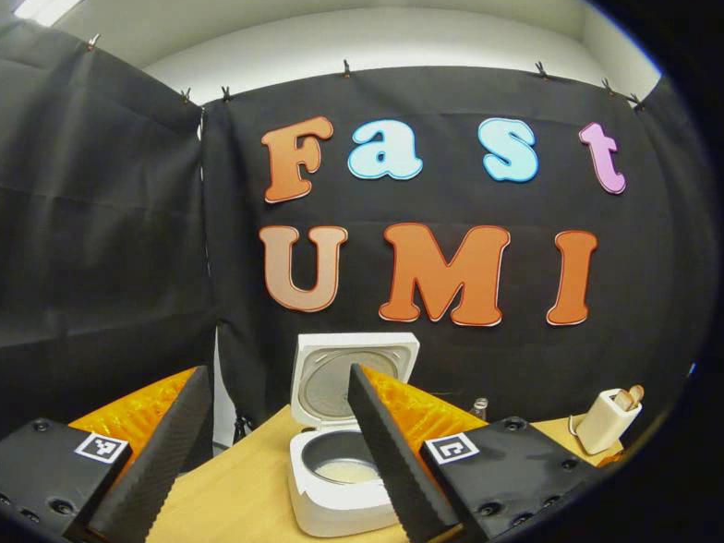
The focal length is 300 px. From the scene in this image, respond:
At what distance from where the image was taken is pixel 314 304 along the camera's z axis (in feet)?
3.097

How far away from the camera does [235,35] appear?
1.009 m

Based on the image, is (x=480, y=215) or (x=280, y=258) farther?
(x=280, y=258)

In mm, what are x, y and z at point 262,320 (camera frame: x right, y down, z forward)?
(-365, 217, 1052)

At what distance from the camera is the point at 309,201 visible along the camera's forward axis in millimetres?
919

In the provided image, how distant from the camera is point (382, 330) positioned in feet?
2.912

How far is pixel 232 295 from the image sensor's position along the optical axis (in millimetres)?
1040

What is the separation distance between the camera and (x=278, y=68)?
94.4 centimetres

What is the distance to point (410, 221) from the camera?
845 millimetres

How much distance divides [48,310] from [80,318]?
0.100 meters

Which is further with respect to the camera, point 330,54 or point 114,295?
point 330,54

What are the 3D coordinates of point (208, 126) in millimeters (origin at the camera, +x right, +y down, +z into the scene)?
(-609, -704, 973)

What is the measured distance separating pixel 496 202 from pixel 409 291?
1.282ft

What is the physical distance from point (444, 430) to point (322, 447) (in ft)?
1.756

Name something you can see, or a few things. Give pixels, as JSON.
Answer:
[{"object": "table", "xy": [238, 515]}, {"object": "white rice cooker", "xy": [343, 478]}]

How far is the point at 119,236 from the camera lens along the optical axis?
0.614 m

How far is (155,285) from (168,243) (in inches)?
7.02

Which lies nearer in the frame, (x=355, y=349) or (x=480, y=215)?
(x=355, y=349)
